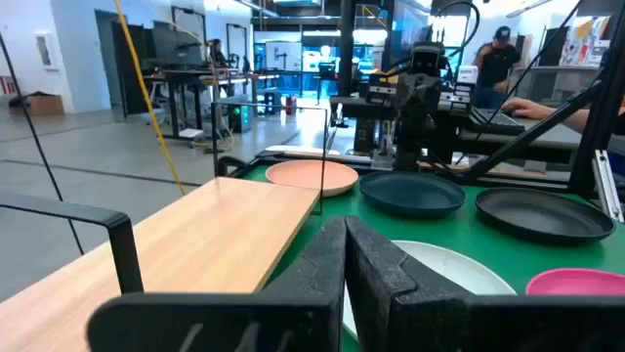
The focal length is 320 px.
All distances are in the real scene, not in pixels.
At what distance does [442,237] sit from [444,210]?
0.061 meters

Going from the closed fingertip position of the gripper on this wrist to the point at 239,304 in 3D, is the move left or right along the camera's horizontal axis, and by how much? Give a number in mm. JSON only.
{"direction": "left", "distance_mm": 18}

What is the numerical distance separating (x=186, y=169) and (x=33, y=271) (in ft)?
5.675

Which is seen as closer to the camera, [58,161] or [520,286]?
[520,286]

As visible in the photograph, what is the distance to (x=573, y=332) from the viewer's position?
0.117ft

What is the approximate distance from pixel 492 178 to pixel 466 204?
0.188 metres

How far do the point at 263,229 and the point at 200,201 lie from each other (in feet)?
0.447

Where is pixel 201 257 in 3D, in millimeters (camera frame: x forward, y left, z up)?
(354, 127, -88)

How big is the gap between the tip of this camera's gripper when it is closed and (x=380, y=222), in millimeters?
431

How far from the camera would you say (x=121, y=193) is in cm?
271.4

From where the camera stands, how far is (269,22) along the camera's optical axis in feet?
16.103

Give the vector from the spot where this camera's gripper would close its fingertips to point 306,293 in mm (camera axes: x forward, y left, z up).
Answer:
(-52, 12, -2)

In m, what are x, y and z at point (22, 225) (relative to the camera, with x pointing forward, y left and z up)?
(2.186, 2.041, -0.322)

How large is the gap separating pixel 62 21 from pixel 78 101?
1.241 metres

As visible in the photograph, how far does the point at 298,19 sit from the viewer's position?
188.31 inches

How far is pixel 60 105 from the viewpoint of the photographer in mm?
5305

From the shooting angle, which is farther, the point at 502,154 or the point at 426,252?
the point at 502,154

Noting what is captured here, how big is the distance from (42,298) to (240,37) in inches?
212.56

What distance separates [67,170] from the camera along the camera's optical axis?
316.4 centimetres

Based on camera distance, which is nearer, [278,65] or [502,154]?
[502,154]

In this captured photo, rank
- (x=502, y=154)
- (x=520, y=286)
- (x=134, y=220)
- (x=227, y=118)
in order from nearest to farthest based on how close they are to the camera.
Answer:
(x=520, y=286)
(x=502, y=154)
(x=134, y=220)
(x=227, y=118)

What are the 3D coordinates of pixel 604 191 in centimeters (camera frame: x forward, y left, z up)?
(59.3, -54.8, -2.3)

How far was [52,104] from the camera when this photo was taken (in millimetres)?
5239

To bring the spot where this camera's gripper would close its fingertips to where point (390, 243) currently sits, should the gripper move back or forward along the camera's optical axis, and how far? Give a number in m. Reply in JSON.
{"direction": "back", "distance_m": 0.028}

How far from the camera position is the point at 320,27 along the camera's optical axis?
4848 millimetres

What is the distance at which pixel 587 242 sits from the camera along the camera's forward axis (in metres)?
0.456

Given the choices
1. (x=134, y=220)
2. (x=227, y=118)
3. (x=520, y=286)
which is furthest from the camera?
(x=227, y=118)
